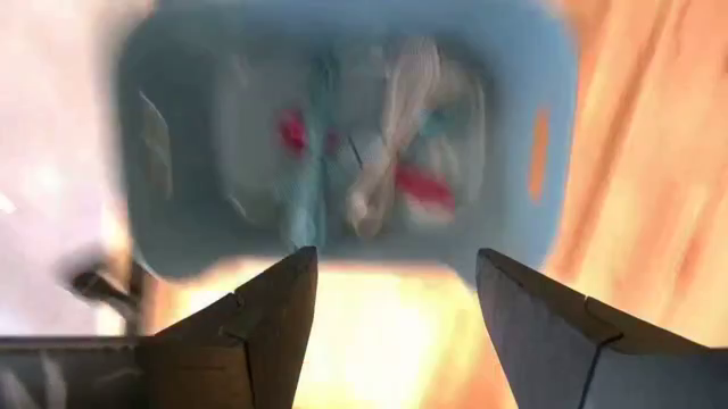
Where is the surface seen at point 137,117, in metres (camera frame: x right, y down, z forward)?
(-0.151, -0.059, 0.240)

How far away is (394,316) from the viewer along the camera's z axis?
1.174 feet

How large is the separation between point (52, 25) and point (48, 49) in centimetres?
2.0

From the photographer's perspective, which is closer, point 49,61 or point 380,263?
point 380,263

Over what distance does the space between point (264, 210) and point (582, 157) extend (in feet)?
0.932

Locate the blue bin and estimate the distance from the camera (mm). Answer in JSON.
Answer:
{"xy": [341, 148], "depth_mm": 319}

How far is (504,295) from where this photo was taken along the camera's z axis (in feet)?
0.289

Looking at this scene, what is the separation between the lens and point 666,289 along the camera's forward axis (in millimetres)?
344

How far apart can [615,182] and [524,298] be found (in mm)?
311

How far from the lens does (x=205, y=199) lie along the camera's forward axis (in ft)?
0.992

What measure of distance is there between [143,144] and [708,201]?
463 millimetres

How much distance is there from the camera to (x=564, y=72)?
0.202 meters

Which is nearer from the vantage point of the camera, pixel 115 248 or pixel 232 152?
pixel 232 152

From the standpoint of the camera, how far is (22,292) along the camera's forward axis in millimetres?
359

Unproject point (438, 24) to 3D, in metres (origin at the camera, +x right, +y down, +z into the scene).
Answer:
(0.052, -0.132, 0.264)

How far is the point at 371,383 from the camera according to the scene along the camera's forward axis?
374 millimetres

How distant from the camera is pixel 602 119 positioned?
0.313m
